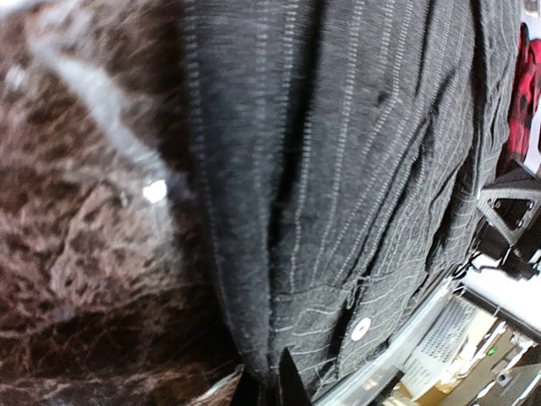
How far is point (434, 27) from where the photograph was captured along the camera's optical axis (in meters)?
0.07

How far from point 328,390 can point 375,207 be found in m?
0.19

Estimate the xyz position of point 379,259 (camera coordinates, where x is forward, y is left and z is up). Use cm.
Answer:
(10.0, -4.3, -2.0)

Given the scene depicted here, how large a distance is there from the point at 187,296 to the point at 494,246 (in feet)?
1.95

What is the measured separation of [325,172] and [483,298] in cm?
90.5

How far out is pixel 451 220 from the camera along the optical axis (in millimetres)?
167

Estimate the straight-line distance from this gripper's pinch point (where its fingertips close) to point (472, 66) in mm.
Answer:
155

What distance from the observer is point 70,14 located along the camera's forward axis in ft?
0.09

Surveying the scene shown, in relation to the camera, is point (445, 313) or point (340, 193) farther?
point (445, 313)

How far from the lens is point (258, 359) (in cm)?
6.9

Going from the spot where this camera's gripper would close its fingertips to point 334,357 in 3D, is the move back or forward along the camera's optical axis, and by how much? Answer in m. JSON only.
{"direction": "forward", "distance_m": 0.032}

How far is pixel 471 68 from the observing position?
0.10m

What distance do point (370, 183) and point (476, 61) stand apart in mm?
103

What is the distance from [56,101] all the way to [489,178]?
280mm

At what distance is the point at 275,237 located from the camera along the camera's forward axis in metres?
0.06

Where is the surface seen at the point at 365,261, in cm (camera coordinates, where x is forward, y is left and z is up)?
(9.3, -3.5, -2.0)

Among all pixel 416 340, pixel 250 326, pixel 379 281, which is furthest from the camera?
pixel 416 340

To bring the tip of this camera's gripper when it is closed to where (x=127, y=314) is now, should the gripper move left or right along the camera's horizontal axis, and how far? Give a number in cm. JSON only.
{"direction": "left", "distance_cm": 3.1}

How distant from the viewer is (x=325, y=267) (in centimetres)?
7.8

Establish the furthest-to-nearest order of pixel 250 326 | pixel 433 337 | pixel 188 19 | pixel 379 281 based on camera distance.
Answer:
pixel 433 337, pixel 379 281, pixel 250 326, pixel 188 19

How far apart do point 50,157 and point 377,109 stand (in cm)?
6.9

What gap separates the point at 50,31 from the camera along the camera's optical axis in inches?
1.03

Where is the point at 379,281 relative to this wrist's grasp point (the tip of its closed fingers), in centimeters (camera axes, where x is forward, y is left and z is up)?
(1.8, -4.5, 2.2)

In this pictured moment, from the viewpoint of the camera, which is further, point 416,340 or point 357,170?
point 416,340

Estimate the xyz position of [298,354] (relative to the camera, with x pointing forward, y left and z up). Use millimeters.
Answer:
(98, -13, -56)

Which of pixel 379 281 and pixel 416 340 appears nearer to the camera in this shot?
pixel 379 281

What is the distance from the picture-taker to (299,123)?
5.4 cm
